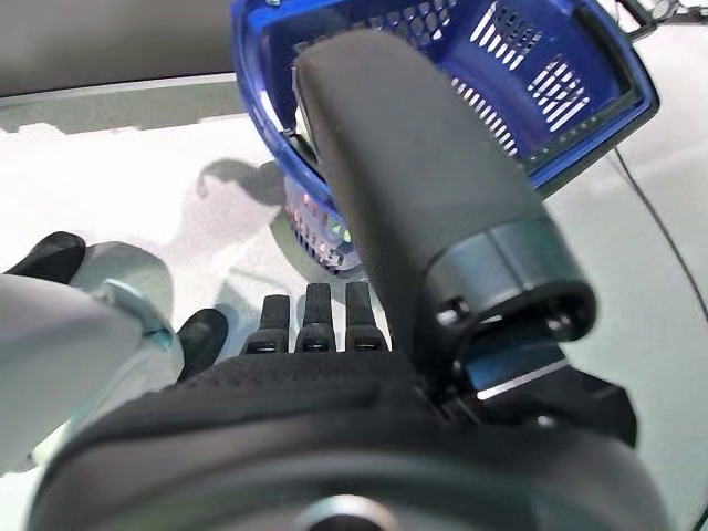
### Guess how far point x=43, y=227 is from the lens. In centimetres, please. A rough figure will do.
approximately 50 cm

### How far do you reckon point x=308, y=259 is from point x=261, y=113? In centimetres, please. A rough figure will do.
approximately 33 cm

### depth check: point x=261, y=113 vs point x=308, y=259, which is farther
point x=308, y=259

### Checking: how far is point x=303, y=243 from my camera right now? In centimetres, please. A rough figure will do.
approximately 56 cm

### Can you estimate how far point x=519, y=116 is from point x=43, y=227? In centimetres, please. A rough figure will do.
approximately 75 cm

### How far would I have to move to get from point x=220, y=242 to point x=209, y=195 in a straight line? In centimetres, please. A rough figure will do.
approximately 9 cm

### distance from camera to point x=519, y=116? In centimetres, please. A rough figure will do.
approximately 53 cm

